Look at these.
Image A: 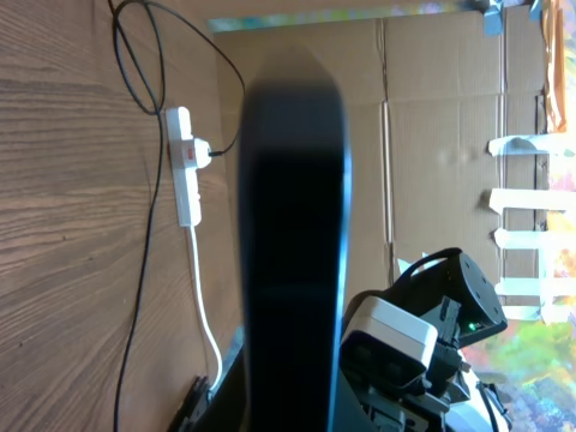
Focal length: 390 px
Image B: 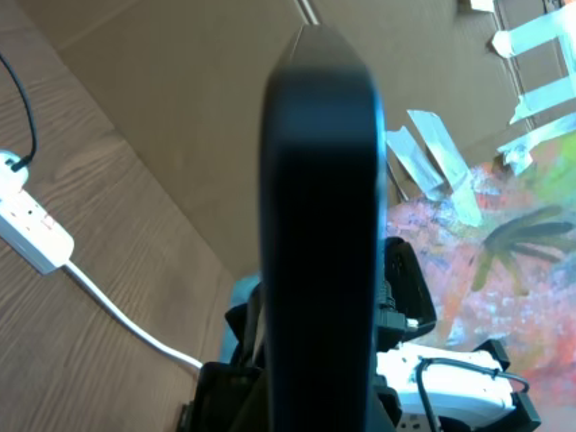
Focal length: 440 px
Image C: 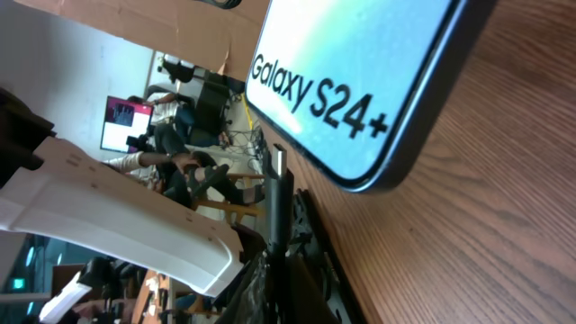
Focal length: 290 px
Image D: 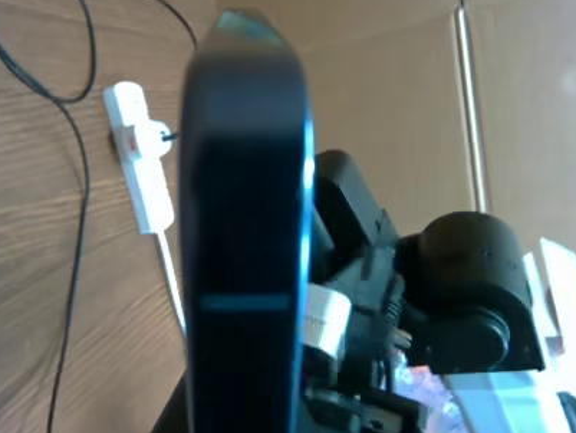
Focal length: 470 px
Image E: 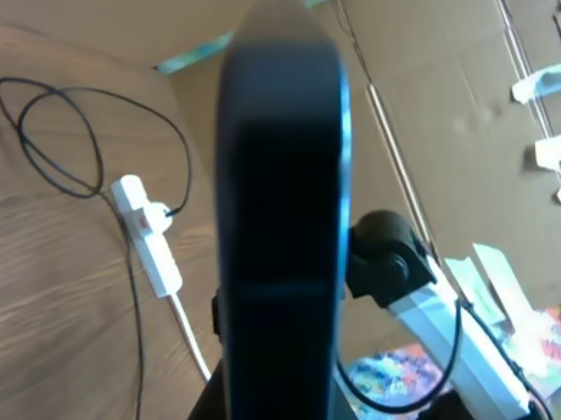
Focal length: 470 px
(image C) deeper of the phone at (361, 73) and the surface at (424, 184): the surface at (424, 184)
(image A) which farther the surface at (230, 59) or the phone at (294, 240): the surface at (230, 59)
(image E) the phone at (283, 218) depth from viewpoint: 49 millimeters
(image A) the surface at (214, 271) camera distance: 877 millimeters
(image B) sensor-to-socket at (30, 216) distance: 563 millimeters
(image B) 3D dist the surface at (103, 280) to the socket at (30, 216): 143 millimeters
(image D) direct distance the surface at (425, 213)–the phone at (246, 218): 908 millimeters
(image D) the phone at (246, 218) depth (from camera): 48 millimeters
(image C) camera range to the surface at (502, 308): 230 millimeters
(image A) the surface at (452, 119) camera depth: 1021 millimeters
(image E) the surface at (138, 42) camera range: 912 millimeters
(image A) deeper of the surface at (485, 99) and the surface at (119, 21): the surface at (485, 99)
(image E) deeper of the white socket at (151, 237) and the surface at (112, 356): the white socket at (151, 237)
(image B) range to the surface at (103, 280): 661 millimeters
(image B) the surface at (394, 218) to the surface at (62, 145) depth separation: 276 millimeters
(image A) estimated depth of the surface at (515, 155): 1025 millimeters
